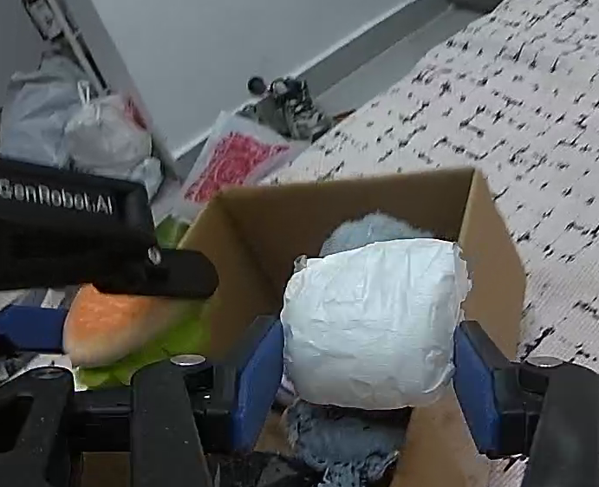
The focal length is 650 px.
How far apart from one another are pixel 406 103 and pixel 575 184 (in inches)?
7.02

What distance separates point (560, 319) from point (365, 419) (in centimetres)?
12.4

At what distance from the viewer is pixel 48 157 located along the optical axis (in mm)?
1473

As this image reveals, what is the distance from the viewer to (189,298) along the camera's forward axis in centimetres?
21.1

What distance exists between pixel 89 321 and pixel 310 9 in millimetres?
1443

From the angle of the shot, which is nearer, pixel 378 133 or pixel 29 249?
pixel 29 249

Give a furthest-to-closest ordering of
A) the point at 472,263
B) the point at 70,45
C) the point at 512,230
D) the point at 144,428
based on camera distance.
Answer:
the point at 70,45 → the point at 512,230 → the point at 472,263 → the point at 144,428

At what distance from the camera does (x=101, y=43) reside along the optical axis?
137.0 centimetres

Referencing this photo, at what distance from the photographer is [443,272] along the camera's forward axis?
137 millimetres

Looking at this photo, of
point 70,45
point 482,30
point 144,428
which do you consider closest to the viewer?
point 144,428

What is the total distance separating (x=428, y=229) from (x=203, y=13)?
1.23 metres

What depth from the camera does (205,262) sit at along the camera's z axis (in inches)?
8.38

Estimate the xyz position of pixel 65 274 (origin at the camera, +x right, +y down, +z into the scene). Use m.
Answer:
(-0.064, 0.009, 0.169)

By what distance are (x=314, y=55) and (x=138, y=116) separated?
47.0 cm

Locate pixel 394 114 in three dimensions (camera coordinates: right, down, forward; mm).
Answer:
(76, -103, 511)

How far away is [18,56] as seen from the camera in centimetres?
229.6

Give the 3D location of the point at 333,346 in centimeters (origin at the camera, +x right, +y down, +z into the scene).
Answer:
(0.7, 2.2, 13.8)

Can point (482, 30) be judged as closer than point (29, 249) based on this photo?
No

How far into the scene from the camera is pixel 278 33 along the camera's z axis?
1.51 meters

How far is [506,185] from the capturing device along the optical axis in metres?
0.41

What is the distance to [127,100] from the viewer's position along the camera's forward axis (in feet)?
4.75

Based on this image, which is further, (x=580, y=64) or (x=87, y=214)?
(x=580, y=64)

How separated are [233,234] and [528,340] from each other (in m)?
0.17
